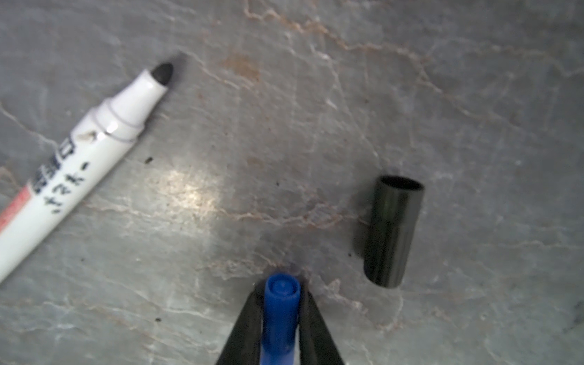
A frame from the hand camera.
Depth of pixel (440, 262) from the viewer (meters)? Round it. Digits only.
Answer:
0.10
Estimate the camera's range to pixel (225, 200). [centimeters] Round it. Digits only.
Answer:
8
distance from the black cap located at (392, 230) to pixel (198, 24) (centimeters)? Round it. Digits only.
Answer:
8
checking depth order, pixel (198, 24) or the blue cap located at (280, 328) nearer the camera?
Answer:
pixel (198, 24)
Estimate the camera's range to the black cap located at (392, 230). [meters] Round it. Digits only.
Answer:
0.08
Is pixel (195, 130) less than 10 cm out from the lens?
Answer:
Yes
